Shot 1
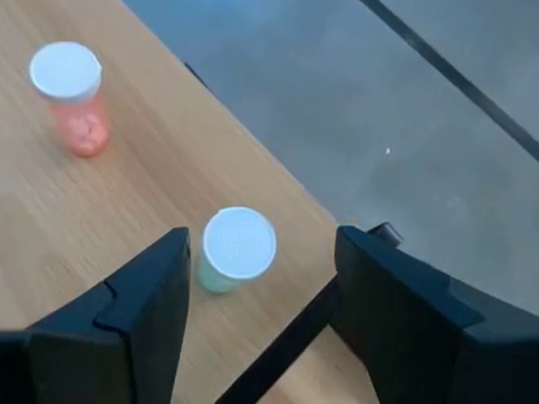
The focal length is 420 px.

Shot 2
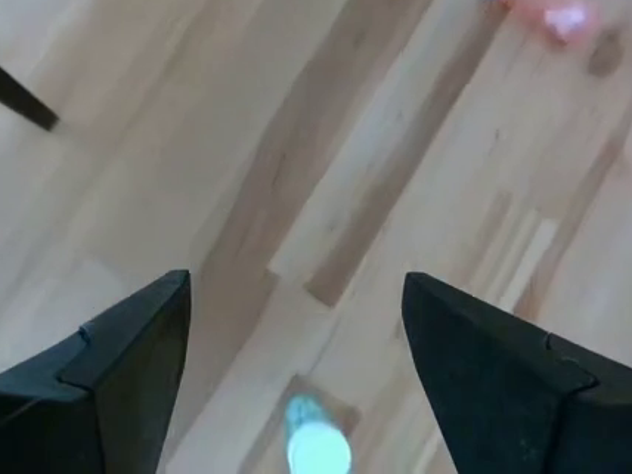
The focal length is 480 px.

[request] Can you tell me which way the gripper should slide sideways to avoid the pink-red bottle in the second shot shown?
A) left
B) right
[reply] A
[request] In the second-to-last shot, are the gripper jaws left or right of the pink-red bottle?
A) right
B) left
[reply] A
